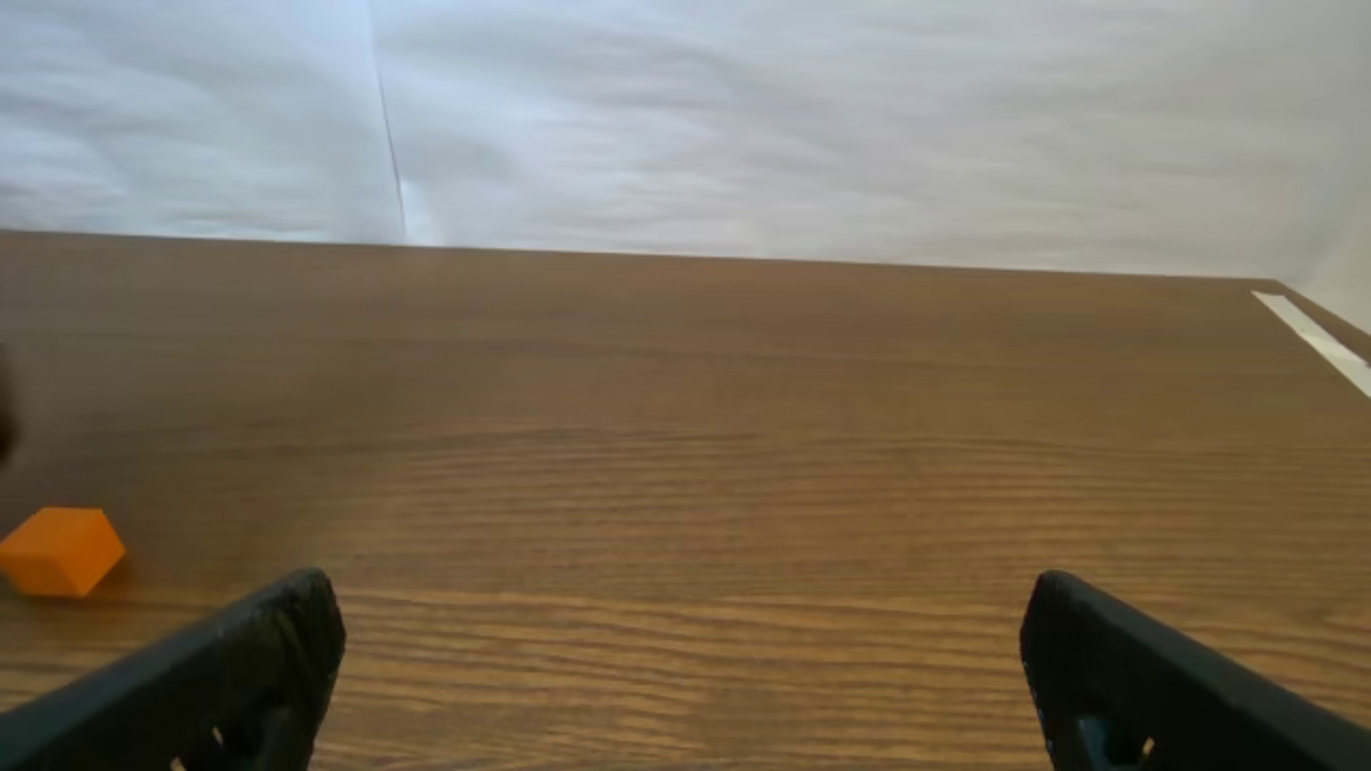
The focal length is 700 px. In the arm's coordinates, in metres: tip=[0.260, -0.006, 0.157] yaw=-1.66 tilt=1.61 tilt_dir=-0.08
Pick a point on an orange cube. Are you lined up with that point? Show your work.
Orange cube: at (58, 549)
Where the gripper would land, going straight down: below the image
Offset right in the image ~ -0.260 m
Offset up in the image ~ 0.121 m
Image right, in the arm's axes = (cos(yaw), sin(yaw)) = (cos(-1.66), sin(-1.66)) = (-0.089, -0.996)
Image up, in the arm's axes = (-sin(yaw), cos(yaw)) = (0.996, -0.089)
Move = offset right * image right + offset up * image up = -0.260 * (-0.089, -0.996) + 0.121 * (0.996, -0.089) = (0.144, 0.248) m
Target = tip + move = (0.260, -0.006) + (0.144, 0.248) = (0.404, 0.242) m
Length of the move = sqrt(0.144**2 + 0.248**2) = 0.287 m
Lined up (within 0.02 m)? 0.287 >= 0.02, so no
